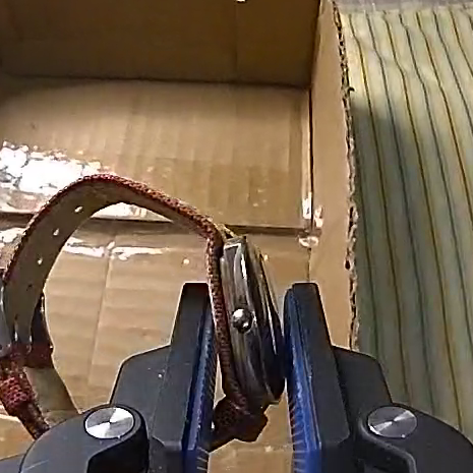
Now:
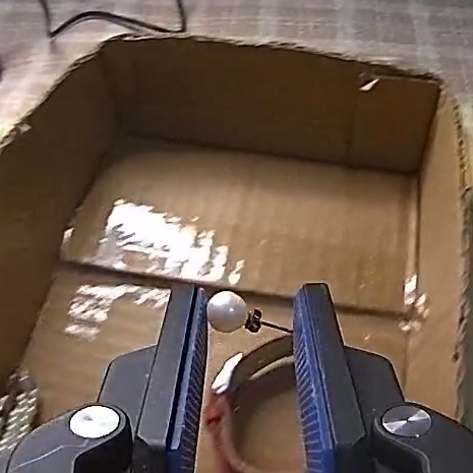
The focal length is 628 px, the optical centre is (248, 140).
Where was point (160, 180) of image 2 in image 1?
[45, 118]
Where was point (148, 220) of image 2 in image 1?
[33, 159]
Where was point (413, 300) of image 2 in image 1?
[310, 216]
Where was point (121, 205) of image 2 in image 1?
[7, 147]
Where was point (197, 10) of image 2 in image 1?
out of view
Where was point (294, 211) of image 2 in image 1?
[181, 134]
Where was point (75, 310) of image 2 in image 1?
out of view
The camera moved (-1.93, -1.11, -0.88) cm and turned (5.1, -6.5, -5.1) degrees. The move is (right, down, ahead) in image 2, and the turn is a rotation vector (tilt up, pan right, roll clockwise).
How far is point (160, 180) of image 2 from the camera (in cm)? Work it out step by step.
Match in image 1: (45, 118)
Lens distortion: too large to triangulate
Depth ≈ 29.6 cm
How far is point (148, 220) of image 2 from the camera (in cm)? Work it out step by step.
Match in image 1: (33, 159)
Lens distortion: too large to triangulate
Depth ≈ 28.0 cm
